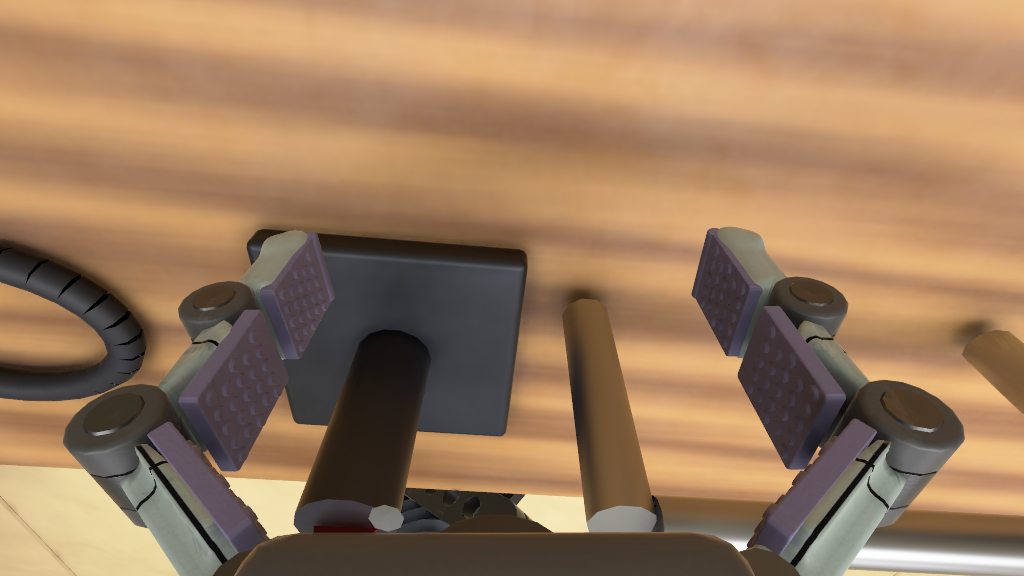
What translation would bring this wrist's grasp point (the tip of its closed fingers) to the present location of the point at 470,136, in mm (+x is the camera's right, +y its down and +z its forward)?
(-16, -52, 50)

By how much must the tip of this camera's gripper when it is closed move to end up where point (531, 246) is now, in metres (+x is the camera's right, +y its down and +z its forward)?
(0.009, -0.011, 0.080)

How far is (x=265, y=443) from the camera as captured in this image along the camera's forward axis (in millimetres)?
306

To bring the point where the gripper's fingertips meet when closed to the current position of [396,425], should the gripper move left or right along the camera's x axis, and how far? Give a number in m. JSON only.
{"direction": "left", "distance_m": 0.045}

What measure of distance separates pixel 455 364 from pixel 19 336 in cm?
22.9

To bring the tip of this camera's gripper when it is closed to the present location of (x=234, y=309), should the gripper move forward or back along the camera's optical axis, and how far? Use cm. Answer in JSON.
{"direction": "back", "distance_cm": 3.5}

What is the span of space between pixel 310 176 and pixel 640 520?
17.6 cm

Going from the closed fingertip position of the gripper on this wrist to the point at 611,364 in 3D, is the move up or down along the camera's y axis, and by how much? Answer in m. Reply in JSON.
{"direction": "down", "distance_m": 0.037}

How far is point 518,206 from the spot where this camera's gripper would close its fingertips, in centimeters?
7.3

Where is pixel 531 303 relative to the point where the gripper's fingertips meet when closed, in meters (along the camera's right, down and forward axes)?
(0.010, 0.015, 0.099)

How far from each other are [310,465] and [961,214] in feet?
1.22

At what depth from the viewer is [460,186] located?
20.3cm

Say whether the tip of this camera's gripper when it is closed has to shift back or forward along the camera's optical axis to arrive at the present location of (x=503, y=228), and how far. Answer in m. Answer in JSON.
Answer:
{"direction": "forward", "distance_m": 0.074}

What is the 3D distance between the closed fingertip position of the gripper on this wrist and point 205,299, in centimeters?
7.5

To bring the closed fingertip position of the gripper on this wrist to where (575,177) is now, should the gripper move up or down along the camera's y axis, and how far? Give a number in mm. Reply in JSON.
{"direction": "up", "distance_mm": 38}

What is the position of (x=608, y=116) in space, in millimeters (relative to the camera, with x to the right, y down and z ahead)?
(37, -65, 185)

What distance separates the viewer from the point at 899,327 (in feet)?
0.81

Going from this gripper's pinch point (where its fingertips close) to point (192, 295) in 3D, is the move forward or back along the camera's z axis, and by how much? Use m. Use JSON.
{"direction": "back", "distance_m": 0.031}

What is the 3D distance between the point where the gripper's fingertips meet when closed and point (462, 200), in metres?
0.08

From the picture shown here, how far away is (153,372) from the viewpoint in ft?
0.88
